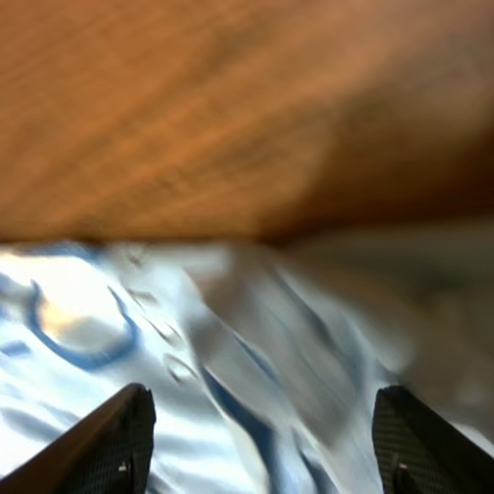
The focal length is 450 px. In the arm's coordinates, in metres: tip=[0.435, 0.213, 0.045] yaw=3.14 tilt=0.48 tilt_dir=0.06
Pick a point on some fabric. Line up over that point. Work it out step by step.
Fabric: at (264, 336)
Spot straight below the gripper: (326, 314)
Gap right in the picture ≈ -0.020 m
Gap up in the picture ≈ -0.014 m
Picture right, in the arm's axes = (cos(yaw), sin(yaw)) = (cos(3.14), sin(3.14)) = (-1.000, 0.002)
Picture up, in the arm's axes = (-sin(yaw), cos(yaw)) = (-0.002, -1.000)
Move = gap right * picture right + gap up * picture up = -0.020 * (-1.000, 0.002) + (-0.014) * (-0.002, -1.000) = (0.020, 0.014) m
Target = tip + move = (0.435, 0.213) + (0.020, 0.014) = (0.455, 0.227) m
Length of the move = sqrt(0.020^2 + 0.014^2) = 0.024 m
Lined up to begin with (within 0.02 m)? 0.024 >= 0.02, so no
